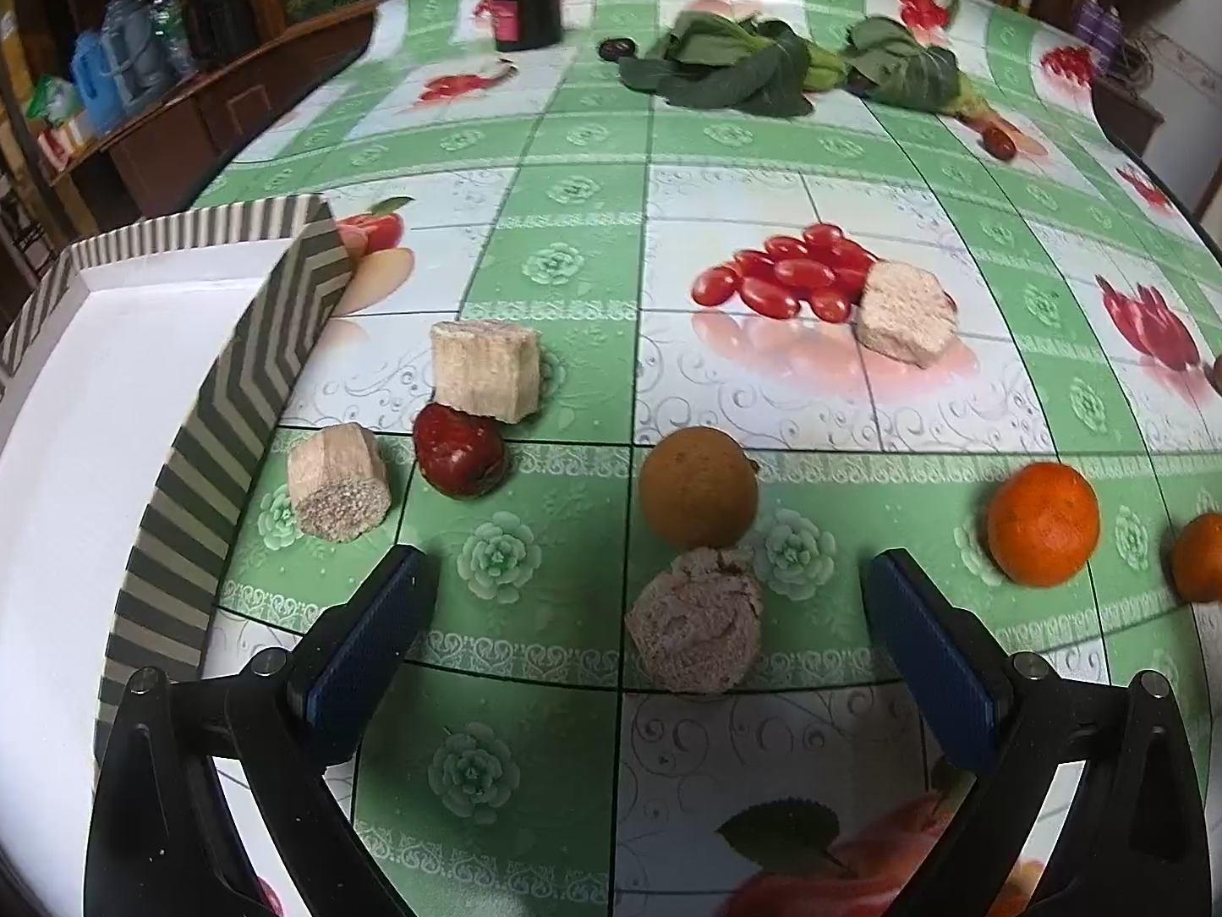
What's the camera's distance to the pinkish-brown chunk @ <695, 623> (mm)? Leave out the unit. 94
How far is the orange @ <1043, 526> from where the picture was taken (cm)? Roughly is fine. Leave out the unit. 10
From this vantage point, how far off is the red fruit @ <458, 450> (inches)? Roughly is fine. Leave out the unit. 5
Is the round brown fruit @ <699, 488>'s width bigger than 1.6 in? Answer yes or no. no
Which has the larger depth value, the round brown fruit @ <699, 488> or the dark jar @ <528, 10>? dark jar
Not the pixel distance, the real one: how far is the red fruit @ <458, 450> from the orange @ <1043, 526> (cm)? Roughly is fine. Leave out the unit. 14
